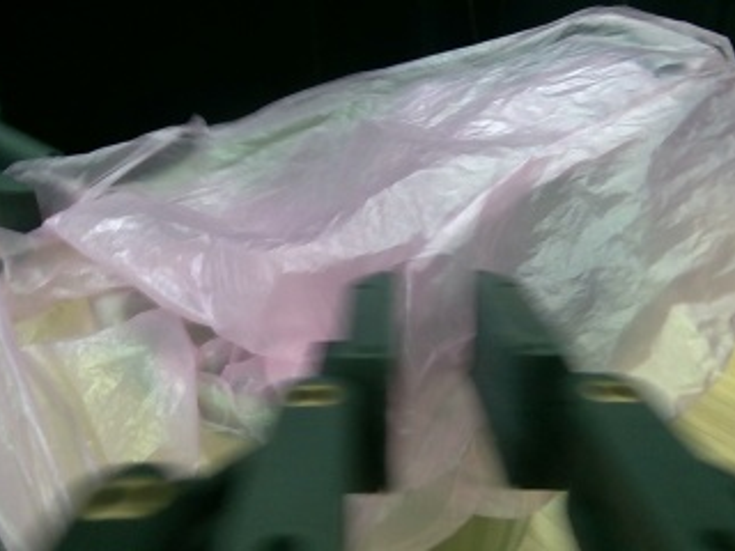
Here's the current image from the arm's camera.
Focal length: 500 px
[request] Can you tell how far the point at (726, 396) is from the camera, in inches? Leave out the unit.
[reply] 13.1
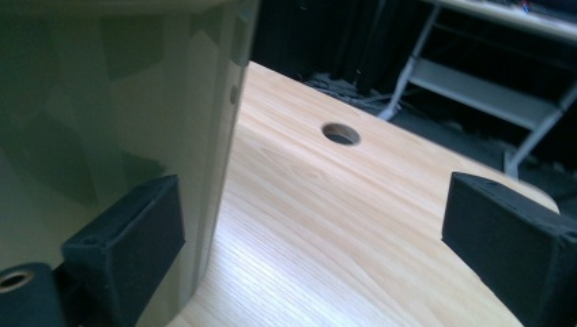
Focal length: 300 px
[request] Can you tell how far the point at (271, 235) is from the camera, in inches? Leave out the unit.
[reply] 9.0
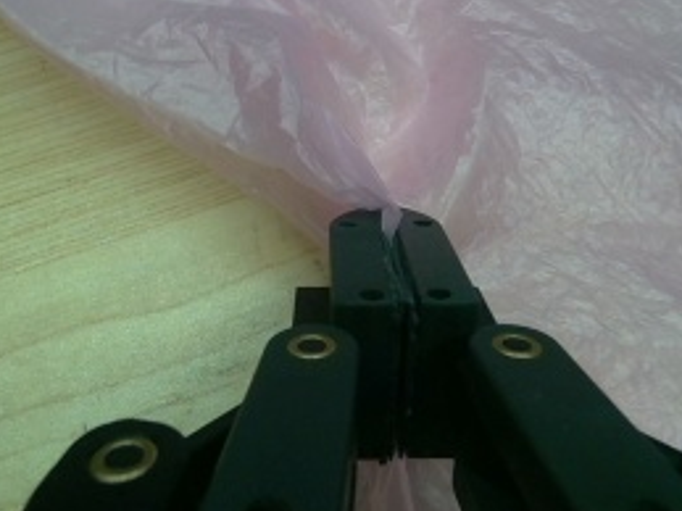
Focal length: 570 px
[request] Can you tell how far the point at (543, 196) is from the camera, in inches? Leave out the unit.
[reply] 4.9
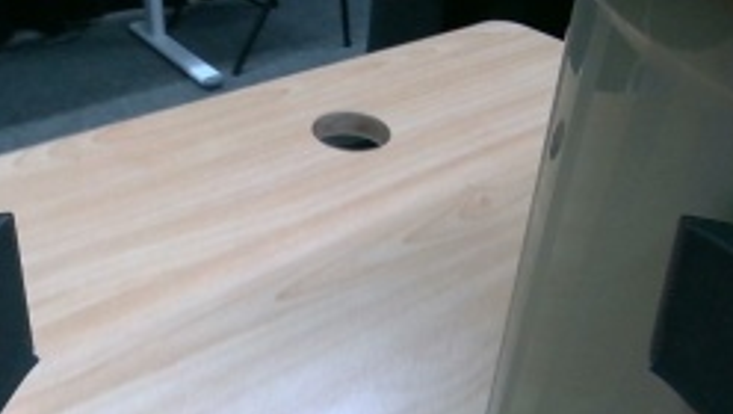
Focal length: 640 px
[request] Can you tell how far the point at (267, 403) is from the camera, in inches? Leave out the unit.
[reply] 9.4
